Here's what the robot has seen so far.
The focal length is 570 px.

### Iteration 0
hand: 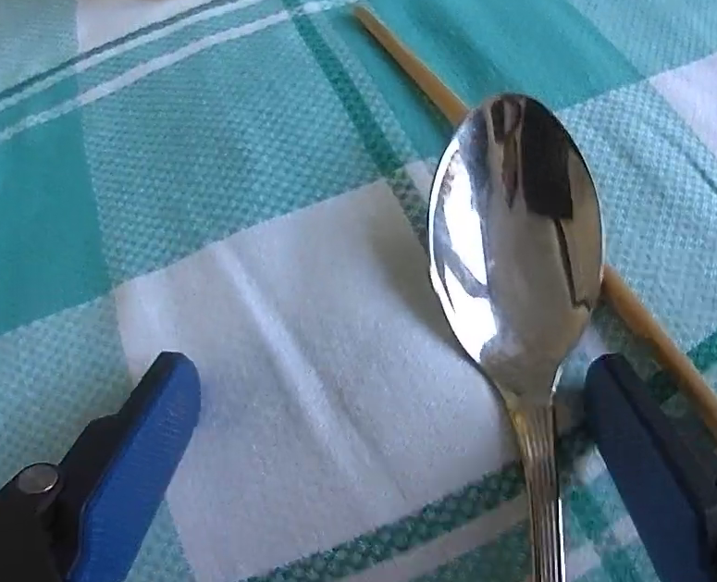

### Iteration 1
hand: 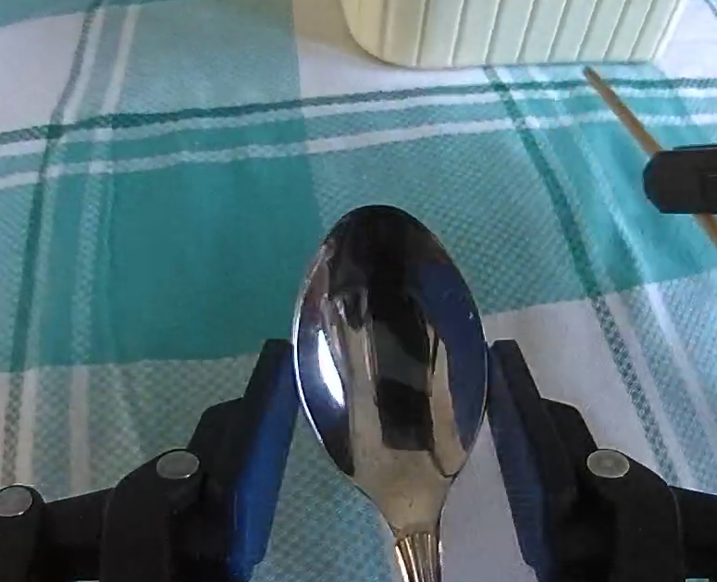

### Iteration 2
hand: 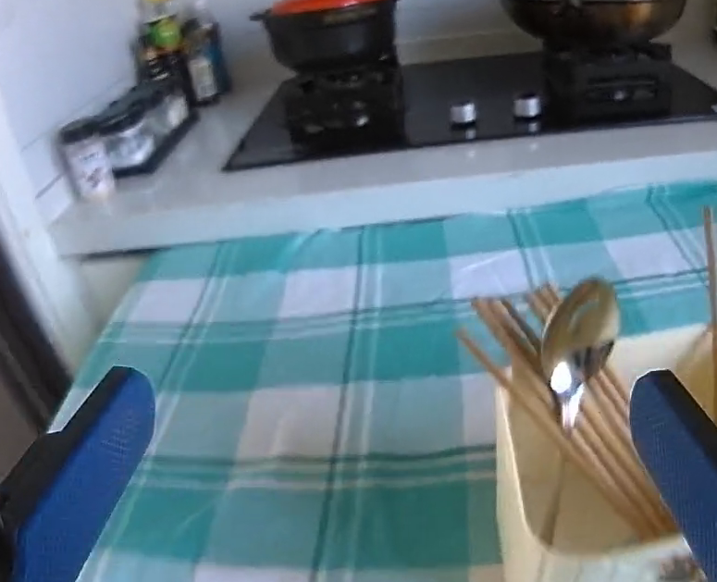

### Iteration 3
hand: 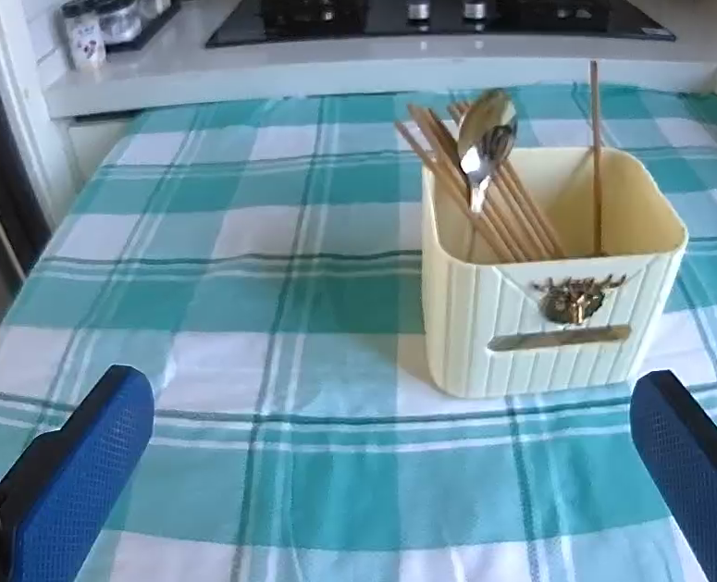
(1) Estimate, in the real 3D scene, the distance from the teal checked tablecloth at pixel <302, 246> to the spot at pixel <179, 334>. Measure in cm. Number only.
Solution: 14.1
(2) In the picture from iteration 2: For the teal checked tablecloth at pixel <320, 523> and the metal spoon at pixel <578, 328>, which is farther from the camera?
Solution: teal checked tablecloth
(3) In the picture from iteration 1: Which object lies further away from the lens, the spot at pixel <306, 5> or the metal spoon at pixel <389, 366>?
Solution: spot at pixel <306, 5>
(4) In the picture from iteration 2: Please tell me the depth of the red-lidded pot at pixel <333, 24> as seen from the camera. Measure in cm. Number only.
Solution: 75.3
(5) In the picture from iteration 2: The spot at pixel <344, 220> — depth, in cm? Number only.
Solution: 66.8
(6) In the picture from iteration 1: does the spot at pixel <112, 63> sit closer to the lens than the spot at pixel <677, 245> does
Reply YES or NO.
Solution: NO.
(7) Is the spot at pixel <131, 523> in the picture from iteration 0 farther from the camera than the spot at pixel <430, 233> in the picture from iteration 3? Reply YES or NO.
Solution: NO.
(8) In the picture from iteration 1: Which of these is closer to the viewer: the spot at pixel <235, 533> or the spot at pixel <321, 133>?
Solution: spot at pixel <235, 533>
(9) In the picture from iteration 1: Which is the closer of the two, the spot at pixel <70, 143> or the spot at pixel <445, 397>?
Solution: spot at pixel <445, 397>
